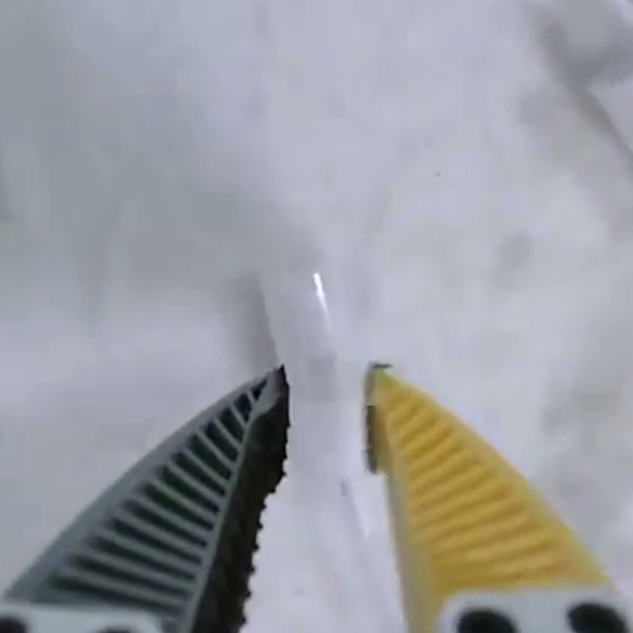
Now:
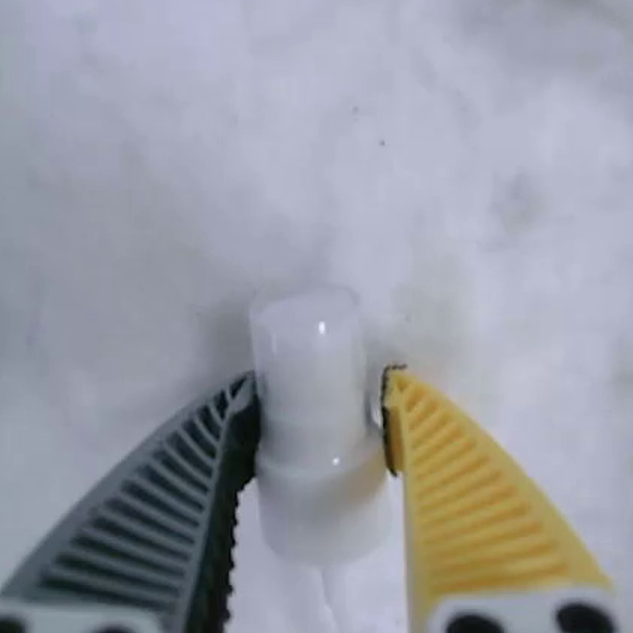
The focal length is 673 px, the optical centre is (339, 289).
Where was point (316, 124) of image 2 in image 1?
[397, 144]
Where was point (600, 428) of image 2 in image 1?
[528, 450]
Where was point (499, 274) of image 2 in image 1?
[490, 300]
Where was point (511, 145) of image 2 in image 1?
[526, 207]
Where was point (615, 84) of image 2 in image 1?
[606, 188]
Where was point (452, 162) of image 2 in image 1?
[483, 205]
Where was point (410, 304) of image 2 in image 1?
[418, 303]
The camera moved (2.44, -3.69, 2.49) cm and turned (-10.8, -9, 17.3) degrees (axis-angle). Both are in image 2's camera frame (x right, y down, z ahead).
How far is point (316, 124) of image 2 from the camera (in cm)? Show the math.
Match in image 1: (397, 144)
Lens distortion: small
With the camera's turn undone = (397, 144) rotated by (10.8, 9, -17.3) degrees = (441, -28)
Disparity in y = -28 - 124 = -152 px
Pixels from centre = -28 - 289 = -317 px
Depth = (focal length * move down - pixels from centre * move ahead) / disparity = (673 * (-3.69) - (-317) * 2.49) / (-152) = (-2483.37 - (-789.33)) / (-152) = -1694.04 / (-152) = 11.1 cm
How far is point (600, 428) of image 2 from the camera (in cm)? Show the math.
Match in image 1: (528, 450)
Lens distortion: small
With the camera's turn undone = (528, 450) rotated by (10.8, 9, -17.3) degrees = (665, 246)
Disparity in y = 246 - 428 = -182 px
Pixels from centre = 246 - 289 = -43 px
Depth = (focal length * move down - pixels from centre * move ahead) / disparity = (673 * (-3.69) - (-43) * 2.49) / (-182) = (-2483.37 - (-107.07)) / (-182) = -2376.3 / (-182) = 13.1 cm
